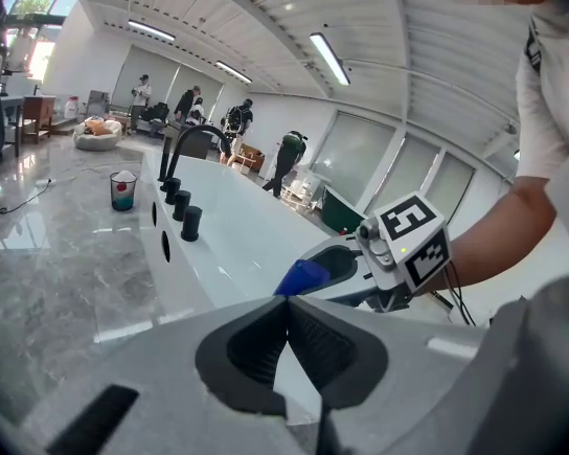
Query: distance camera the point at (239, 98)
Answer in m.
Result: 4.788 m
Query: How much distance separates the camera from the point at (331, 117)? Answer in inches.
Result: 139.1 in
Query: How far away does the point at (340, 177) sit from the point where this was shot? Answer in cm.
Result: 381.1 cm
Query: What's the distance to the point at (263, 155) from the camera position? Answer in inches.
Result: 189.8 in
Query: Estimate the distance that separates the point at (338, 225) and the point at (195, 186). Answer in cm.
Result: 271.3 cm
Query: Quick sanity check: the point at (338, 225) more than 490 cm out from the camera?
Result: no
